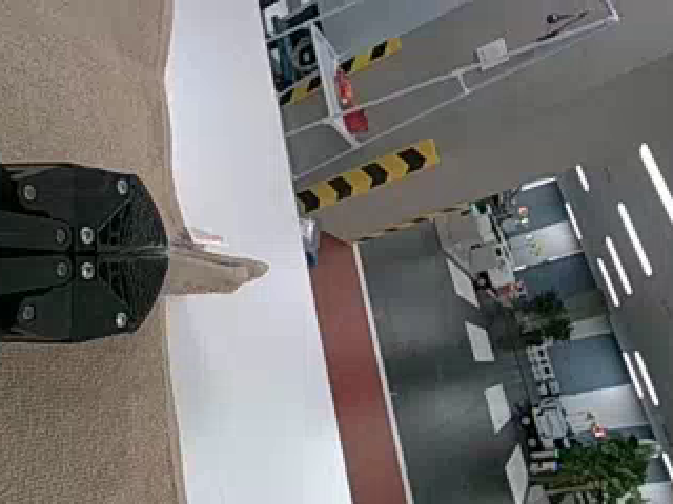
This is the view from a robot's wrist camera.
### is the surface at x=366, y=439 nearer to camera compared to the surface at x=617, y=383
Yes.

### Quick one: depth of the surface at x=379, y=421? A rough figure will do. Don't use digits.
Two hundred seventy-eight centimetres.

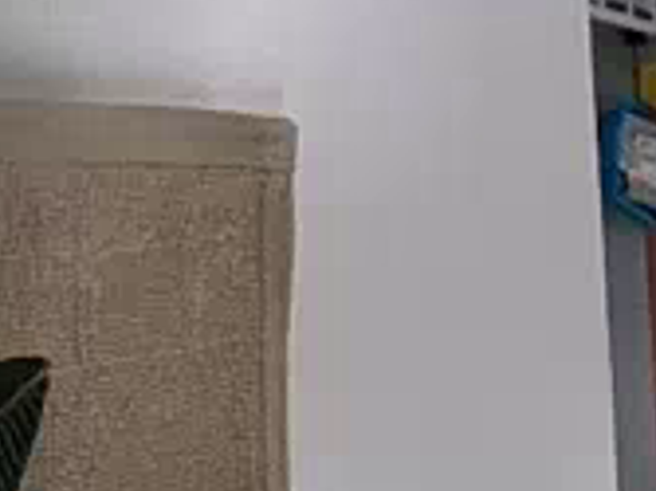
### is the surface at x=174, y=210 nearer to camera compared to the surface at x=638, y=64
Yes.

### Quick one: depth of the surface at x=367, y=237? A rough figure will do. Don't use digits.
Thirty-one centimetres.

